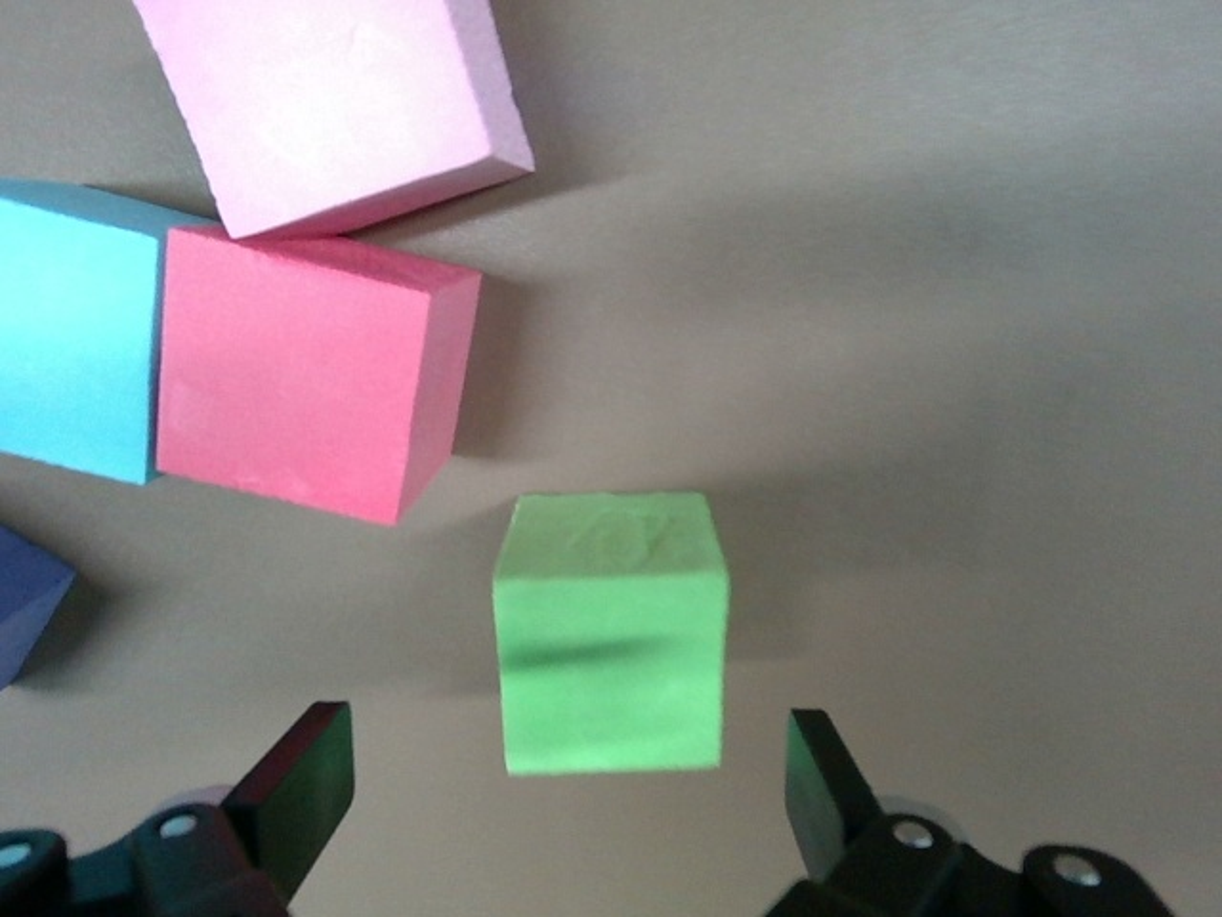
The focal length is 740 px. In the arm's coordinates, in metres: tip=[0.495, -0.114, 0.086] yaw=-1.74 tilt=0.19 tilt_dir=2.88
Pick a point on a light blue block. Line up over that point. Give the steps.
Light blue block: pixel (83, 249)
Going straight down, the gripper lands at: (579, 670)
Gap right in the image ≈ -0.108 m
Gap up in the image ≈ 0.108 m
Image right, in the arm's axes = (cos(yaw), sin(yaw)) = (cos(-1.74), sin(-1.74)) = (-0.168, -0.986)
Image up, in the arm's axes = (-sin(yaw), cos(yaw)) = (0.986, -0.168)
Move = gap right × image right + gap up × image up = -0.108 × (-0.168, -0.986) + 0.108 × (0.986, -0.168) = (0.125, 0.088) m
Target = tip + move = (0.495, -0.114) + (0.125, 0.088) = (0.620, -0.026) m
Length of the move = √(0.125² + 0.088²) = 0.153 m
Lined up before moving (within 0.02 m)? 0.153 ≥ 0.02, so no
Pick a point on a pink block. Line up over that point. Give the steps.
Pink block: pixel (316, 352)
Going straight down, the gripper lands at: (579, 670)
Gap right in the image ≈ -0.059 m
Gap up in the image ≈ 0.084 m
Image right, in the arm's axes = (cos(yaw), sin(yaw)) = (cos(-1.74), sin(-1.74)) = (-0.168, -0.986)
Image up, in the arm's axes = (-sin(yaw), cos(yaw)) = (0.986, -0.168)
Move = gap right × image right + gap up × image up = -0.059 × (-0.168, -0.986) + 0.084 × (0.986, -0.168) = (0.093, 0.044) m
Target = tip + move = (0.495, -0.114) + (0.093, 0.044) = (0.588, -0.070) m
Length of the move = √(0.093² + 0.044²) = 0.103 m
Lined up before moving (within 0.02 m)? 0.103 ≥ 0.02, so no
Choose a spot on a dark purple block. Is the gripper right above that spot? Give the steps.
Dark purple block: pixel (35, 581)
Going straight down, the gripper lands at: (579, 670)
Gap right in the image ≈ -0.183 m
Gap up in the image ≈ 0.005 m
Image right, in the arm's axes = (cos(yaw), sin(yaw)) = (cos(-1.74), sin(-1.74)) = (-0.168, -0.986)
Image up, in the arm's axes = (-sin(yaw), cos(yaw)) = (0.986, -0.168)
Move = gap right × image right + gap up × image up = -0.183 × (-0.168, -0.986) + 0.005 × (0.986, -0.168) = (0.036, 0.180) m
Target = tip + move = (0.495, -0.114) + (0.036, 0.180) = (0.531, 0.066) m
Length of the move = √(0.036² + 0.180²) = 0.184 m
Lined up (within 0.02 m)? 0.184 ≥ 0.02, so no
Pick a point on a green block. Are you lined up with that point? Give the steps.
Green block: pixel (613, 581)
Going straight down, the gripper lands at: (579, 670)
Gap right in the image ≈ 0.010 m
Gap up in the image ≈ 0.026 m
Image right, in the arm's axes = (cos(yaw), sin(yaw)) = (cos(-1.74), sin(-1.74)) = (-0.168, -0.986)
Image up, in the arm's axes = (-sin(yaw), cos(yaw)) = (0.986, -0.168)
Move = gap right × image right + gap up × image up = 0.010 × (-0.168, -0.986) + 0.026 × (0.986, -0.168) = (0.024, -0.014) m
Target = tip + move = (0.495, -0.114) + (0.024, -0.014) = (0.519, -0.128) m
Length of the move = √(0.024² + (-0.014)²) = 0.028 m
Lined up (within 0.02 m)? 0.028 ≥ 0.02, so no
